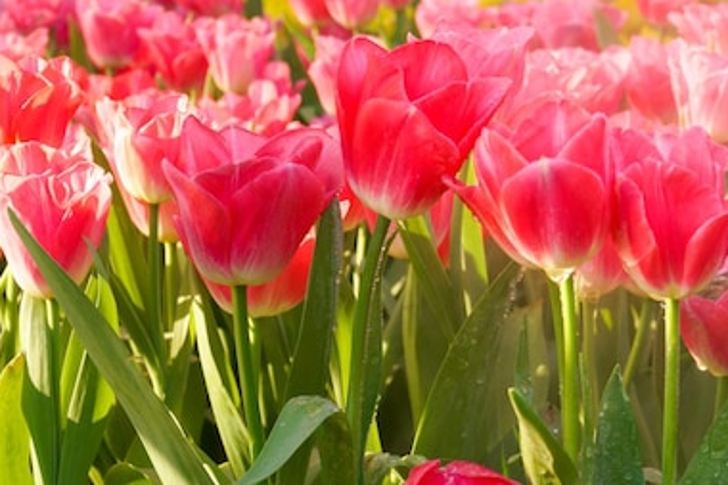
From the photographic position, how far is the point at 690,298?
2.87ft

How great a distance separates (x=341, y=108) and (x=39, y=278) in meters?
0.19

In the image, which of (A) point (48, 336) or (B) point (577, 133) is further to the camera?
(A) point (48, 336)

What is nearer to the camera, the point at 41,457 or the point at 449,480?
the point at 449,480

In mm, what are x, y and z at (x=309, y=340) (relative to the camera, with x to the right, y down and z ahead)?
(-29, 51, 790)

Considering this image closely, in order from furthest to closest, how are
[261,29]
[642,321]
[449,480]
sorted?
[261,29]
[642,321]
[449,480]

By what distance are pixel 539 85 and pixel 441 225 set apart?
0.39 feet

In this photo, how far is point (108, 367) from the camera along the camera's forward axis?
698 mm

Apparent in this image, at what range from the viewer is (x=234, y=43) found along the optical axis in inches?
65.5

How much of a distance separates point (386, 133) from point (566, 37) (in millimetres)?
1158

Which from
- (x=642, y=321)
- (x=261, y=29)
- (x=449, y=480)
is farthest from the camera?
(x=261, y=29)

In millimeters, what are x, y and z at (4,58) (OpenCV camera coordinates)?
(-255, -131, 1061)

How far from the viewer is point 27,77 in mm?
1023

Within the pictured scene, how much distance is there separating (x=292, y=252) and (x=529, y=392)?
0.62 feet

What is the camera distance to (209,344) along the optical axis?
87 centimetres

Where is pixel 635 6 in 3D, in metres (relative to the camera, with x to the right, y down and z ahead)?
(0.41, -0.36, 2.31)

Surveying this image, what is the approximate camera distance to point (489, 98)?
751 mm

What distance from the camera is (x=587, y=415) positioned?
2.64 feet

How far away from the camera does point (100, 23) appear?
1.92m

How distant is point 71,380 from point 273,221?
222 mm

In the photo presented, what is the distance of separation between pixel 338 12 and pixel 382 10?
474mm

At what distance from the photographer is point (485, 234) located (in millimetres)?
1201
